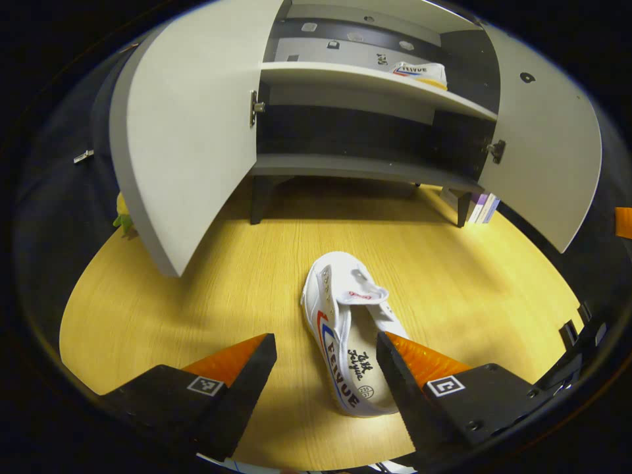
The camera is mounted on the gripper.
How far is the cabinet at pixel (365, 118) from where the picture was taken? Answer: 48.7 cm
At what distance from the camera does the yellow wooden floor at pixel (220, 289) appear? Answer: 24.7 cm
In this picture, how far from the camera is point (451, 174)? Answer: 37.0 cm
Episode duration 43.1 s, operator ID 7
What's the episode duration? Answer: 43.1 s
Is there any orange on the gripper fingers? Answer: Yes, there is.
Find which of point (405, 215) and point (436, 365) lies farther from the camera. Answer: point (405, 215)
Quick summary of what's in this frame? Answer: A gripper is over a white slipper on a yellow wood-look surface, in front of an open cabinet with another white item on its shelf.
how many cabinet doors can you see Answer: Two
